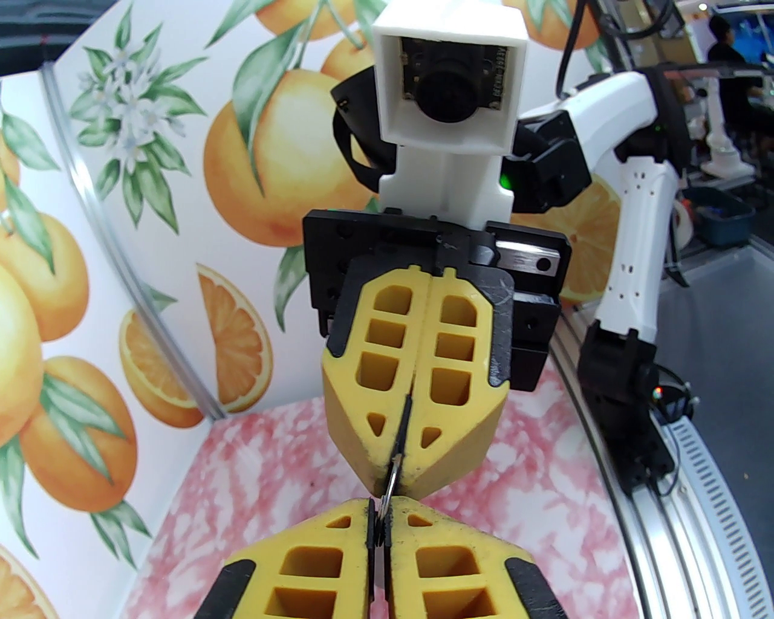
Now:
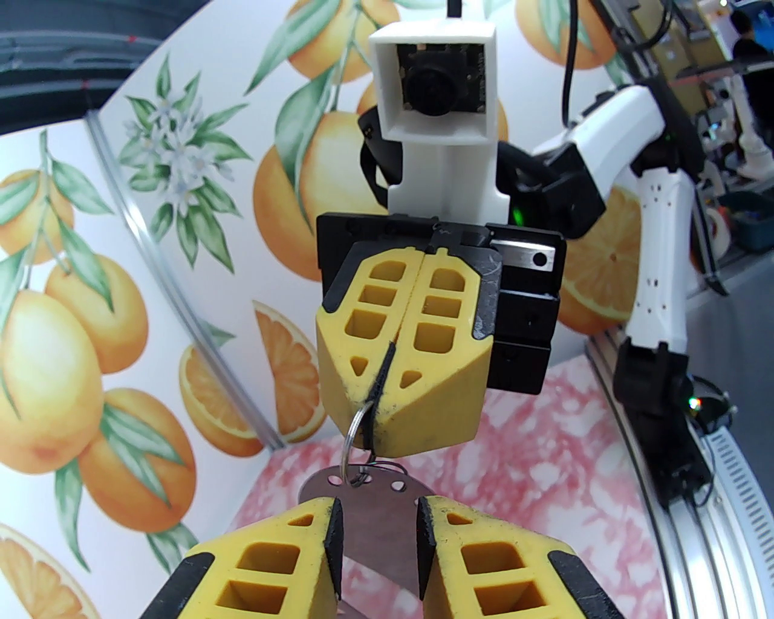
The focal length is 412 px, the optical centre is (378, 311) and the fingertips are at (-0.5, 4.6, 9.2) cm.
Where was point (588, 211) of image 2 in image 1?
[576, 183]
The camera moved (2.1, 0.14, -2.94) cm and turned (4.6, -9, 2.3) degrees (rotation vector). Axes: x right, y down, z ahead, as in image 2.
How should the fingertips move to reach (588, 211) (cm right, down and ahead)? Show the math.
In image 1: (576, 183)
Lens distortion: small
With the camera's turn undone = (576, 183) rotated by (-4.6, 9, -2.3) degrees = (652, 199)
Parallax in x = 652 - 588 = 64 px
Pixels from centre = 652 - 378 = 274 px
Depth = (focal length * move right - pixels from centre * move ahead) / parallax = (412 * 2.1 - 274 * (-2.94)) / 64 = (865.2 - (-805.56)) / 64 = 1670.76 / 64 = 26.1 cm
Right of the camera ≈ 15.3 cm
Down from the camera ≈ -7.2 cm
From the fingertips = (right, down, depth) - fingertips = (15.3, -7.2, 26.1) - (-0.5, 4.6, 9.2) = (15.8, -11.8, 16.9) cm
Would the fingertips close on that exact spot? no
